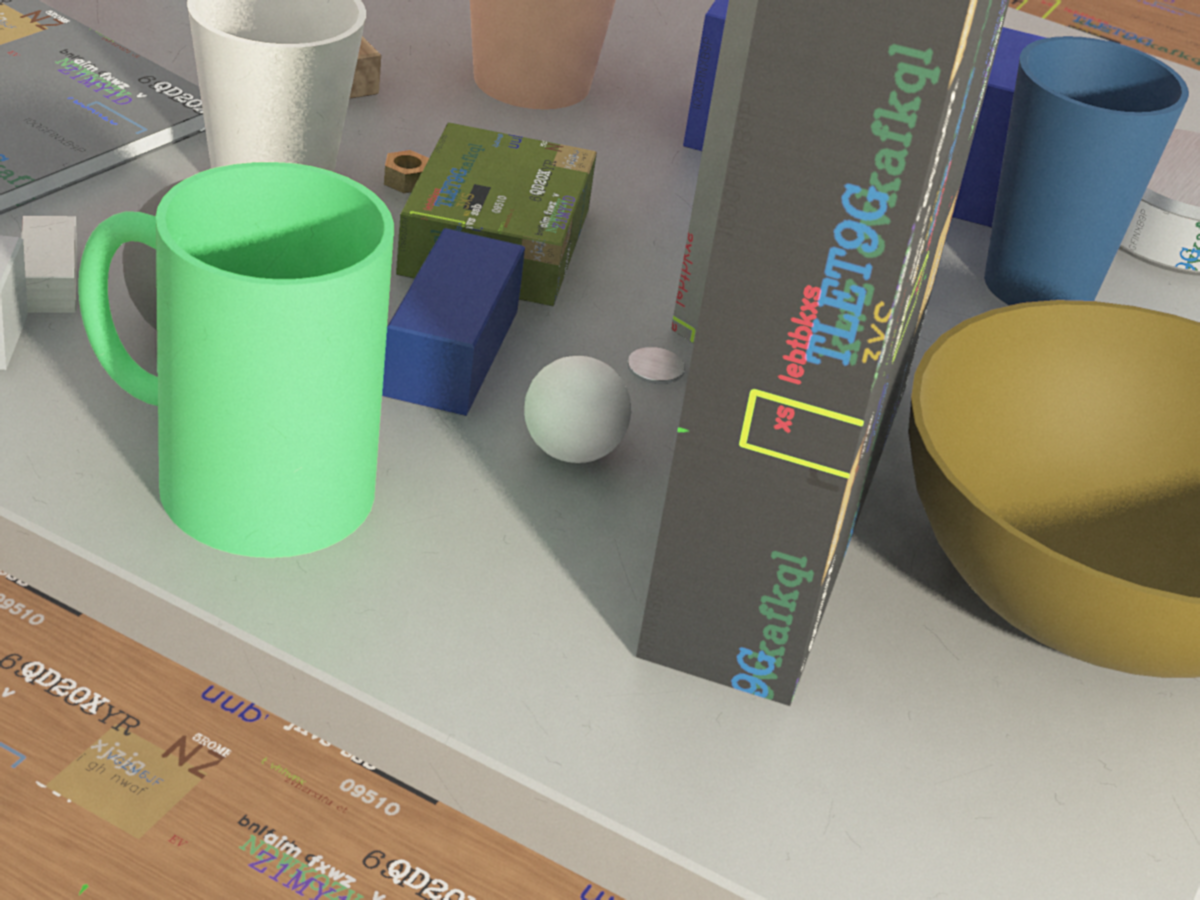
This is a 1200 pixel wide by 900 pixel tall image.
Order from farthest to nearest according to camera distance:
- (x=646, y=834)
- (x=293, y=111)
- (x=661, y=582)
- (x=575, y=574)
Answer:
(x=293, y=111)
(x=575, y=574)
(x=661, y=582)
(x=646, y=834)

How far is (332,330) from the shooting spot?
24.88 inches

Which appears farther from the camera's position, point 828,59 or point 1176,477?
point 1176,477

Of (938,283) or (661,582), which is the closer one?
(661,582)

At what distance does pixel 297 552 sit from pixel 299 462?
0.040 metres

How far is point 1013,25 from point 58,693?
3.207ft

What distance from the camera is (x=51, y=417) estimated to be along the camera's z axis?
0.726m

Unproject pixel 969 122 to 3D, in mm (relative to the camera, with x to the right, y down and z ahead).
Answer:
(127, -113, 680)

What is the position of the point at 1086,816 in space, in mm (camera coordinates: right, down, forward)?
(155, 117, 631)

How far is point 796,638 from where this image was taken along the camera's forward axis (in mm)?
636

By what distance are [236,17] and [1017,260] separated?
35.4cm

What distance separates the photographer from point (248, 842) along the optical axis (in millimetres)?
1553

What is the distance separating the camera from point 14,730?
5.299ft

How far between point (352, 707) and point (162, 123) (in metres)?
0.358

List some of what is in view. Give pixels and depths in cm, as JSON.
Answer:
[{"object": "ball", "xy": [577, 409], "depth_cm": 71.7}, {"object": "cup", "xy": [275, 80], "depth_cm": 81.1}]

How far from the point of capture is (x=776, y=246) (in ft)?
1.834

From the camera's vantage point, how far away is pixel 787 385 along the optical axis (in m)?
0.584

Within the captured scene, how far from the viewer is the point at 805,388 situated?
0.582m
